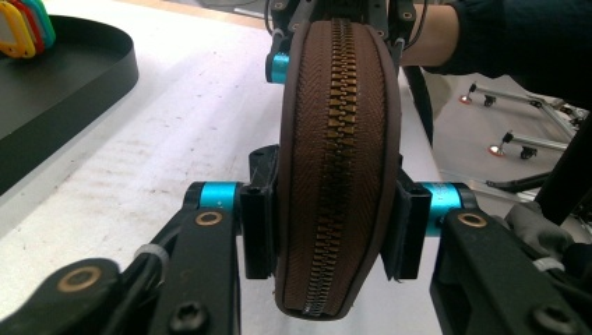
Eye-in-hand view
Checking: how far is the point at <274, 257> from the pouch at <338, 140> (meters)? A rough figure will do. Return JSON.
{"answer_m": 0.04}
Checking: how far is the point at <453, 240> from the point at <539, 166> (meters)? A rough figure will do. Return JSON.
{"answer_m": 1.86}
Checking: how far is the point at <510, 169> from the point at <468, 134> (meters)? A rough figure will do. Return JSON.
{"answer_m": 0.28}
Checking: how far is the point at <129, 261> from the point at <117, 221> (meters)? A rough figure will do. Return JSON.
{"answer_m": 0.03}
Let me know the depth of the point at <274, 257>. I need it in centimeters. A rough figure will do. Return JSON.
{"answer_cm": 8}
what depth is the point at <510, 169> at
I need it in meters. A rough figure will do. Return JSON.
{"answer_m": 1.45}
